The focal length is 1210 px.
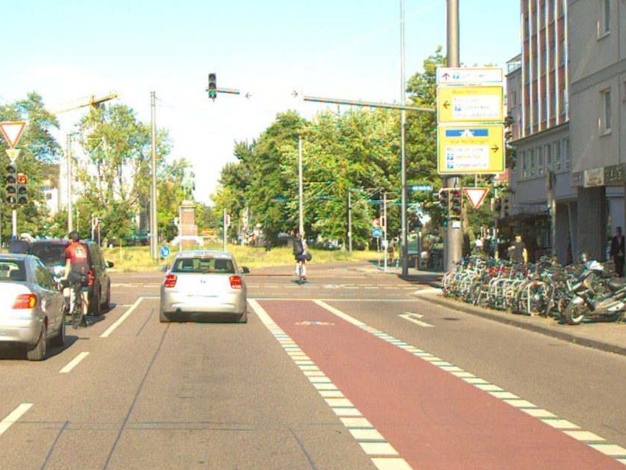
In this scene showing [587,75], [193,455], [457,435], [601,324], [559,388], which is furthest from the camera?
[587,75]

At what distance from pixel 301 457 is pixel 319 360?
8024 mm

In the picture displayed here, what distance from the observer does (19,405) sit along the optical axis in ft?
38.3

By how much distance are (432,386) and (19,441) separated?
5.61 meters

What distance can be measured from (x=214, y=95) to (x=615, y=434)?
30.7m

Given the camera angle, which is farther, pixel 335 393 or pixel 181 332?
pixel 181 332

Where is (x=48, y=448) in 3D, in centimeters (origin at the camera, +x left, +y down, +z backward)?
(203, 156, -919)

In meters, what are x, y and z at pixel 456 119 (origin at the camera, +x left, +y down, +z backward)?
(-4.65, -3.59, -39.92)

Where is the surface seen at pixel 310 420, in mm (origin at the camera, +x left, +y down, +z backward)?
(26, 1596, -10976)

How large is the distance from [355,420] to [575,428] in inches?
75.8

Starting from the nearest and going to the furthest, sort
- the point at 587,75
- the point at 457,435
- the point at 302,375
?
the point at 457,435 → the point at 302,375 → the point at 587,75

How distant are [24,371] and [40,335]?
1.04m

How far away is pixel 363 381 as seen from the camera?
14096mm

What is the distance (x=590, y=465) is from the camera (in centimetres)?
897

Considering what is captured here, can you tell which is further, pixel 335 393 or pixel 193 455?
pixel 335 393

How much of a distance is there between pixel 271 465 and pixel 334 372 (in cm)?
645

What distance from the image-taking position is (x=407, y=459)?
29.6 feet

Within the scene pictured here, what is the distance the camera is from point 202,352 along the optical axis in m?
17.8

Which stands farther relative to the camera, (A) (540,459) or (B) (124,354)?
(B) (124,354)

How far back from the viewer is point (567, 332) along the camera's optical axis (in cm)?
2179

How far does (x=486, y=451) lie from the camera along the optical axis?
9.33 meters

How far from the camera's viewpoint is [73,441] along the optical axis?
958 cm

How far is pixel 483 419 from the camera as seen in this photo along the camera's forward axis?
11199 millimetres
